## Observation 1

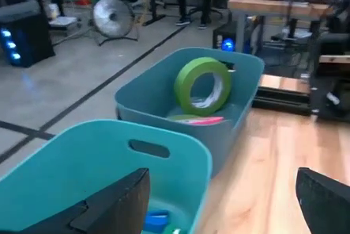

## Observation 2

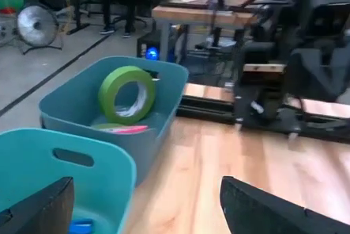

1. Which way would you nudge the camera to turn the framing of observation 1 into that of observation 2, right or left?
right
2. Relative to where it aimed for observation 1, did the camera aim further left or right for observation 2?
right
